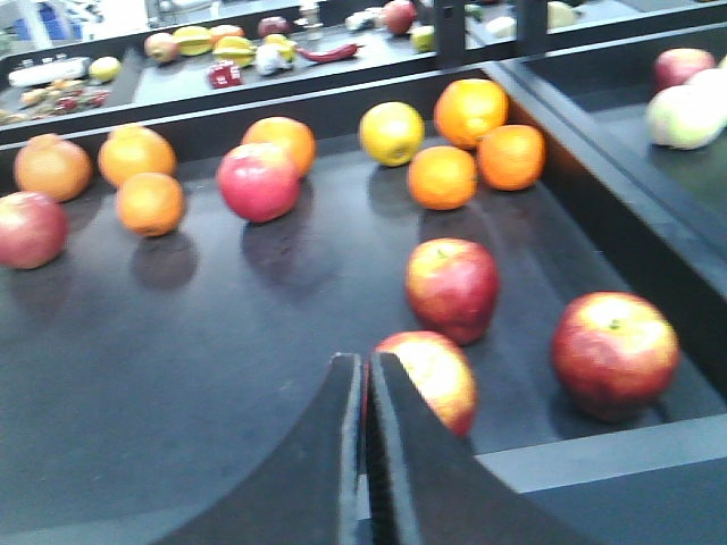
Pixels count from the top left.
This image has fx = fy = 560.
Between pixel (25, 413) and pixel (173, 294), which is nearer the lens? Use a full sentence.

From the camera's viewpoint, the closer of pixel (173, 294) and pixel (25, 413) is pixel (25, 413).

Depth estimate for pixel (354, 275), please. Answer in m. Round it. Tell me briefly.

From the lens, pixel (354, 275) is about 0.58 m away.

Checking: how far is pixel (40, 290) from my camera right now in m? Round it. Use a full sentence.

As far as I can tell, pixel (40, 290) is 0.65 m from the camera.

